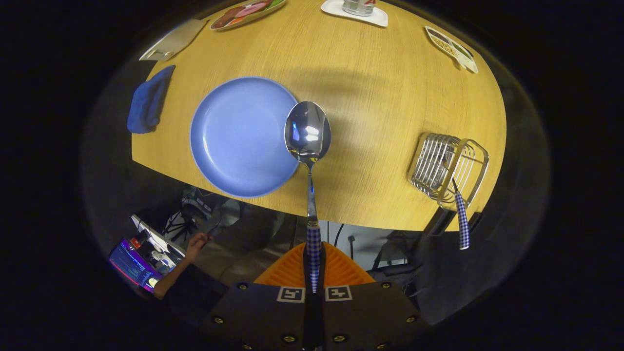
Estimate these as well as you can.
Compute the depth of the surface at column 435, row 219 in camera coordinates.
266mm
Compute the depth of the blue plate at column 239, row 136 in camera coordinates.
231mm
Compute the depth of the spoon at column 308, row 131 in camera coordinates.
162mm
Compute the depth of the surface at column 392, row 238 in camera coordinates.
1121mm
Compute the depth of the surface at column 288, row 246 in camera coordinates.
374mm
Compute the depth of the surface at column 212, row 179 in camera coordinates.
240mm
